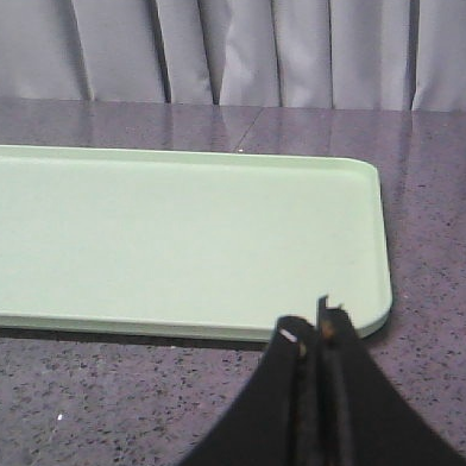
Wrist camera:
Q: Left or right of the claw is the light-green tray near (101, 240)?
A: left
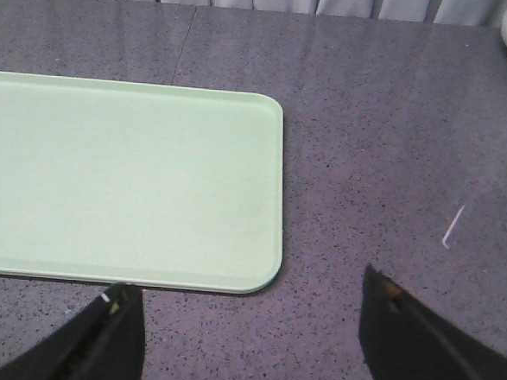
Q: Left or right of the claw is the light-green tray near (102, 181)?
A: left
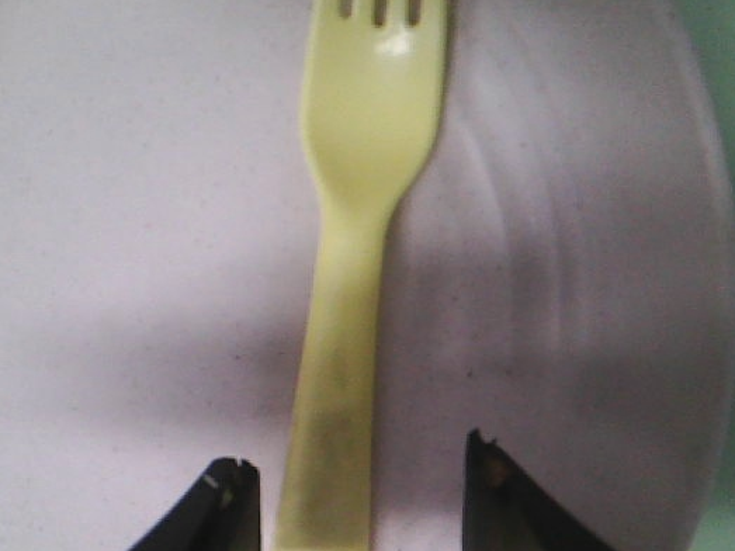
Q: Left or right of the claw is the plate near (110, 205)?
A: left
